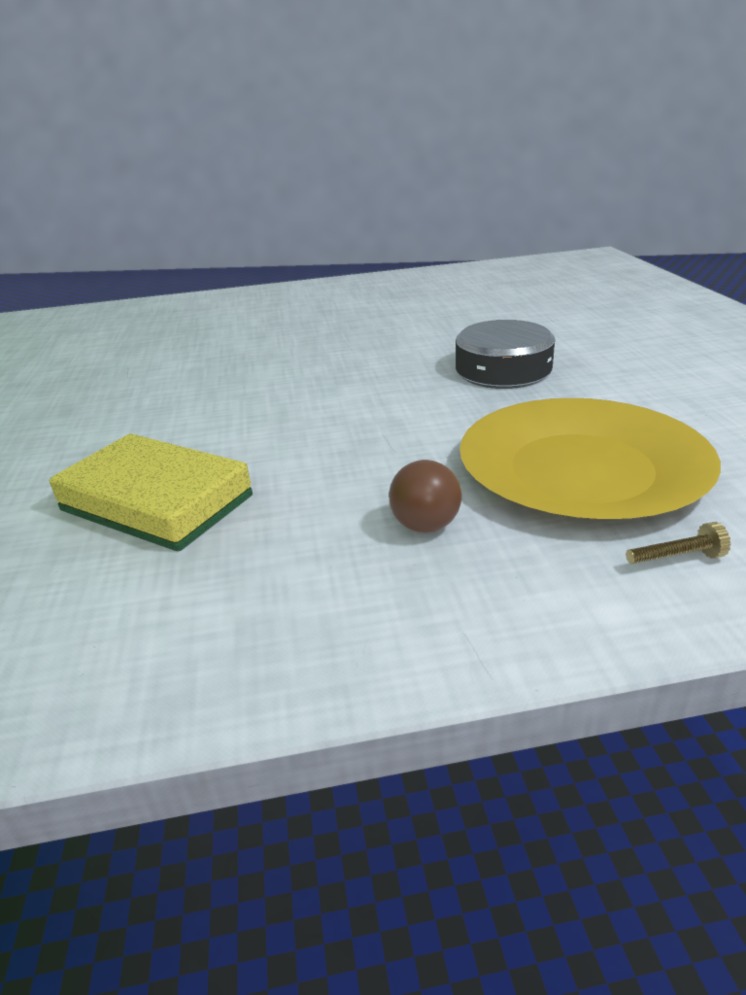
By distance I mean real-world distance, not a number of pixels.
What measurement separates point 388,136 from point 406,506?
3.364m

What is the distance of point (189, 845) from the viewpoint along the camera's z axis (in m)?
0.890

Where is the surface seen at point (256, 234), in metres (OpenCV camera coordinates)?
(-0.628, -1.422, 3.588)

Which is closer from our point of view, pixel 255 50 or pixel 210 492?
pixel 210 492

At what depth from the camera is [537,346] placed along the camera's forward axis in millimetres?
549

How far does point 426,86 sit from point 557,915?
10.967 feet

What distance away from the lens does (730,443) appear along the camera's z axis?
1.513 feet

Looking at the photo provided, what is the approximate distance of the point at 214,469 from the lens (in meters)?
0.425

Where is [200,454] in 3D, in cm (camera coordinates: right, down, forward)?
(-11.6, -2.9, 44.4)

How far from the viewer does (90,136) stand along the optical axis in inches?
135.80

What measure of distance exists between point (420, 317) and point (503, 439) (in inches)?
12.66

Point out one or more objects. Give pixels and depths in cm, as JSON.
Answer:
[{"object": "ball", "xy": [424, 496], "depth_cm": 36.8}, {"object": "sponge", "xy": [152, 490], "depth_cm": 40.8}]

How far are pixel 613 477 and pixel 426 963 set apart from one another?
641mm

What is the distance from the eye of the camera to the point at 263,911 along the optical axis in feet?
2.667

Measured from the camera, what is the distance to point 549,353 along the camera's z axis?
0.559 metres

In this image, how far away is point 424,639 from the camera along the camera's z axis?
12.63 inches

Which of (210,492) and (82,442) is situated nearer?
(210,492)

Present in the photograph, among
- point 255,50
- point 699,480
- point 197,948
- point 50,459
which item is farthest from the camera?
point 255,50
